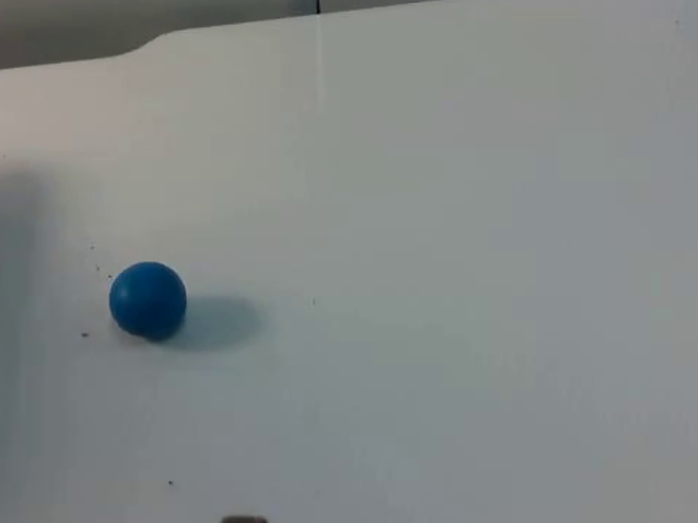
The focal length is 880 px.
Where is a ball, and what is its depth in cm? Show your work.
Pixel: (146, 299)
Edge pixels: (109, 301), (187, 301)
Apparent span = 187 − 109 = 78 px
Real span ≈ 4.1 cm
Depth = focal length × real span ÷ apparent span = 880 × 4.1 ÷ 78 = 46.3 cm
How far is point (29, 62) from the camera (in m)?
0.787
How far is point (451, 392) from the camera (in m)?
0.452
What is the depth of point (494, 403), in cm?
44.5
